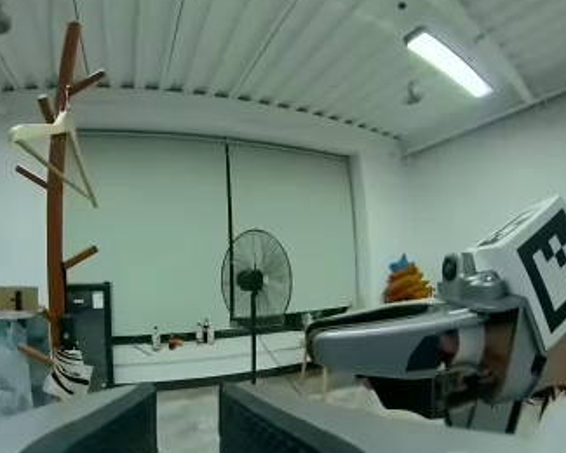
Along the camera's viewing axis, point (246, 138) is 2.9 meters out.
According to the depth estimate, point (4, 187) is 1.4 meters from the camera.
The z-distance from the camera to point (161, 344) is 2.1 meters.
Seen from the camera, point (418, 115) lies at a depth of 3.3 meters.
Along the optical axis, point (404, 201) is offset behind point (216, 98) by 1.4 meters.
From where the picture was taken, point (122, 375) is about 1.7 meters away.
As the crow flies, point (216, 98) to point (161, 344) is 2.5 meters.
